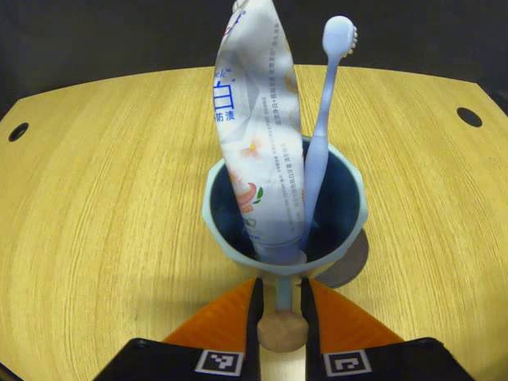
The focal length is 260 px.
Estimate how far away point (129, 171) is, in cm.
27.8
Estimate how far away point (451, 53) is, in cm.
41.6
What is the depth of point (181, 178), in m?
0.275
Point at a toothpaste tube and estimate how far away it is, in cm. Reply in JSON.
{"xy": [254, 79], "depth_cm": 9.1}
